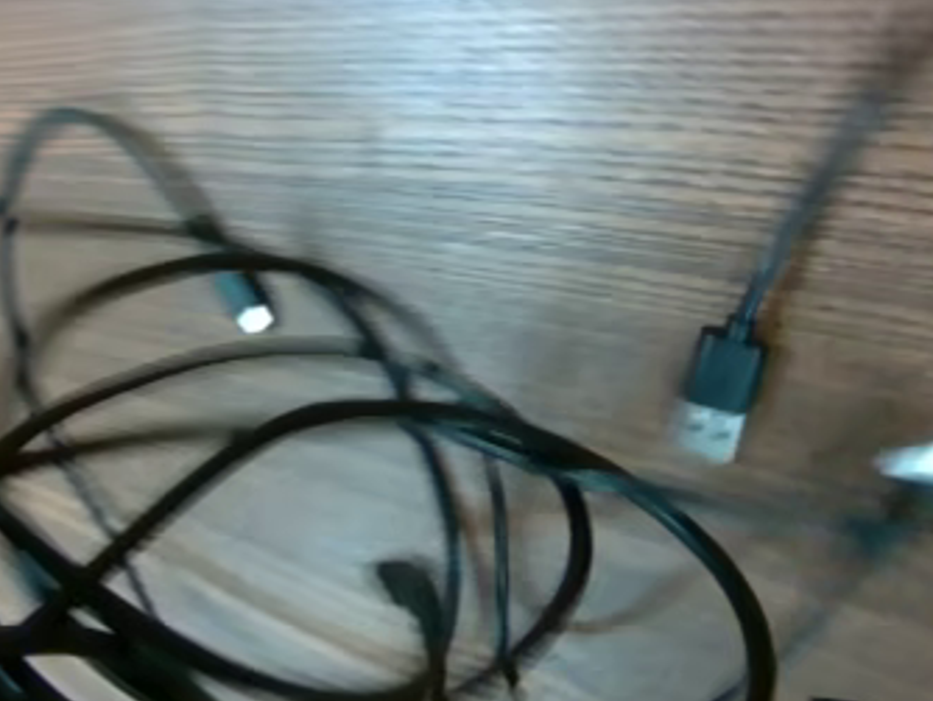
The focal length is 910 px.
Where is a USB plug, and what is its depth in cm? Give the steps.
Location: (722, 384)
Opposite edges: (697, 452), (744, 324)
Size in the image = √((744 − 697)² + (452 − 324)²) = 136 px
True size ≈ 3.1 cm
Distance = focal length × true size / size in the image = 910 × 3.1 / 136 = 20.7 cm
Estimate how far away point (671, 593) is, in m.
0.217
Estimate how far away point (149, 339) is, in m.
0.308
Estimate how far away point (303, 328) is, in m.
0.266
